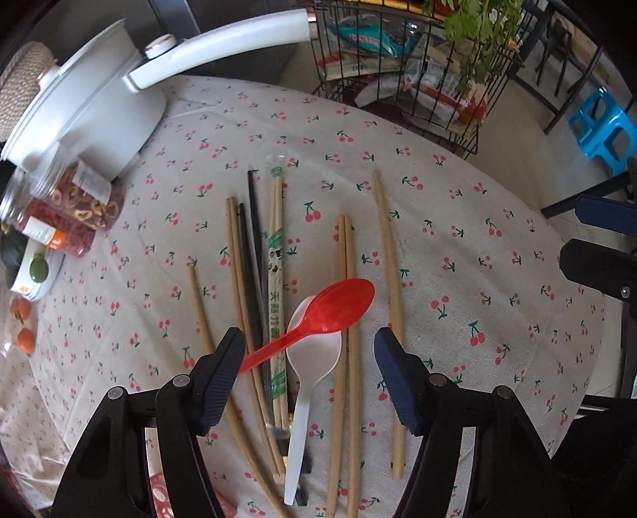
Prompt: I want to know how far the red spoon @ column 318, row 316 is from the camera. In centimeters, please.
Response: 14.0 cm, roughly.

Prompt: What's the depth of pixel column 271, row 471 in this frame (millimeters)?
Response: Depth: 133 mm.

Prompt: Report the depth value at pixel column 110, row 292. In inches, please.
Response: 7.5 in, roughly.

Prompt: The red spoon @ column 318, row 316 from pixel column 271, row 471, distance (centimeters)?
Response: Best guess: 12.7 cm.

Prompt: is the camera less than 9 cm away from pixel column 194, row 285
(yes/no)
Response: No

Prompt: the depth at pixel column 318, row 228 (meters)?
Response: Maybe 0.182 m.

